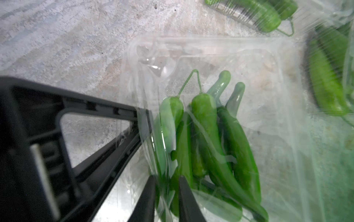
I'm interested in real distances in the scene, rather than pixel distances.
Now find how far the spot at [68, 31] is from the spot at [55, 9]. Round it.

around 0.03 metres

Camera distance of the spot at [37, 69]? Round it.

around 0.14 metres

The spot at [30, 24] and the spot at [140, 57]: distance? Round it.

around 0.13 metres

How much distance separates the camera from the spot at [68, 31]? Round it.

around 0.15 metres

Let me know the depth of the spot at [318, 214]. Round it.

around 0.15 metres

distance camera the spot at [140, 57]
Round it.

around 0.16 metres

